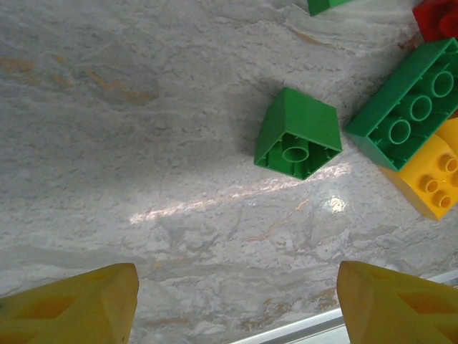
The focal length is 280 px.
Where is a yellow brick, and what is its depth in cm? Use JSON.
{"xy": [429, 183], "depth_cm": 16.0}
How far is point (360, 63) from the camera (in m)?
0.154
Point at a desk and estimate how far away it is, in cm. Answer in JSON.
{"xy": [144, 143], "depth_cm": 14.3}
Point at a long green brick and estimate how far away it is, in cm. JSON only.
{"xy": [408, 107], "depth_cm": 14.3}
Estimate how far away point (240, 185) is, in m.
0.160
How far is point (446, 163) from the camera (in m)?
0.157
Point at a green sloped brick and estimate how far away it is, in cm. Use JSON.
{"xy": [297, 132], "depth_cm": 12.4}
